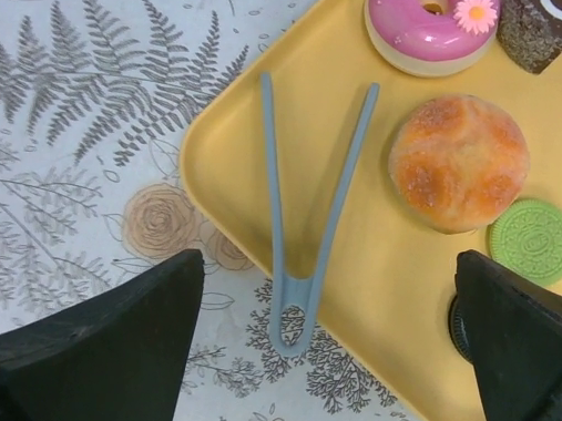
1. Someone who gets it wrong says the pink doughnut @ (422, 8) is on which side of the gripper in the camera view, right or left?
left
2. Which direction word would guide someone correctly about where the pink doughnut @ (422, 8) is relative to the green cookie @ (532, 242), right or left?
left
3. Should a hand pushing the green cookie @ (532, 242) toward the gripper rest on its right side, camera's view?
yes
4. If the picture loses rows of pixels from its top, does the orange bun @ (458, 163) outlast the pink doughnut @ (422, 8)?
yes
